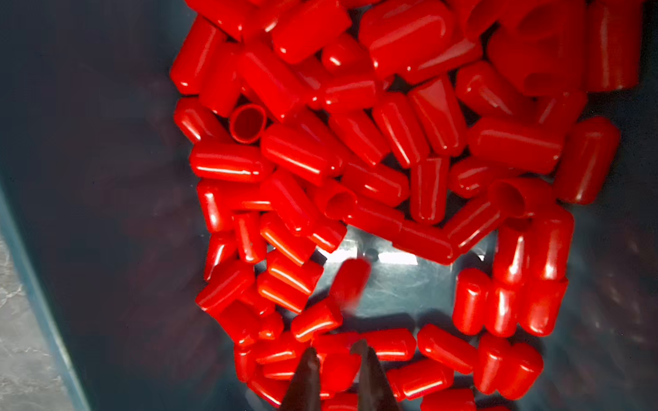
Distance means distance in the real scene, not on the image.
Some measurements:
Input: I want to know how far pixel (91, 267) is from pixel (632, 295). A rough figure will do.
Output: 15cm.
Input: I need the actual distance from pixel (202, 364) to pixel (39, 192), not the on-screen one. A rough figure will do.
Output: 10cm.
Input: Need depth of pixel (39, 192) from the camera. A rough figure will do.
Output: 8cm.
Input: Which object has the greater depth, pixel (202, 364) or pixel (91, 267)?
Output: Pixel (202, 364).
